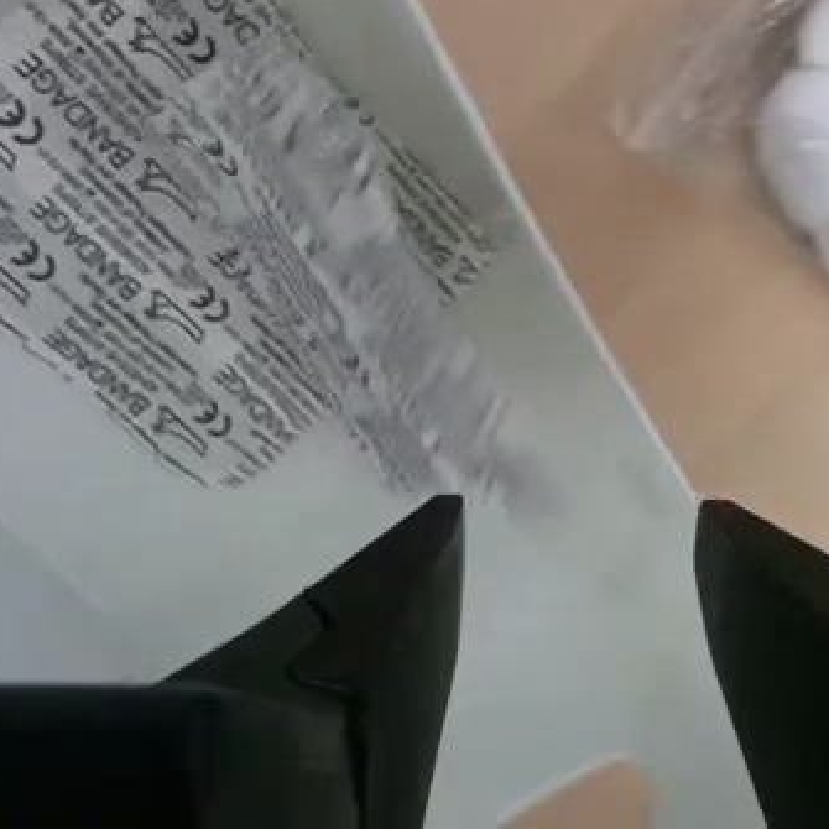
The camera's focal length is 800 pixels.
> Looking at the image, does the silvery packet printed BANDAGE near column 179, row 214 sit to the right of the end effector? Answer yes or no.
no
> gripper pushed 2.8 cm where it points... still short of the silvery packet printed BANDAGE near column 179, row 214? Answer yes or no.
yes
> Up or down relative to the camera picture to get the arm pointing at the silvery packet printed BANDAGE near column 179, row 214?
up
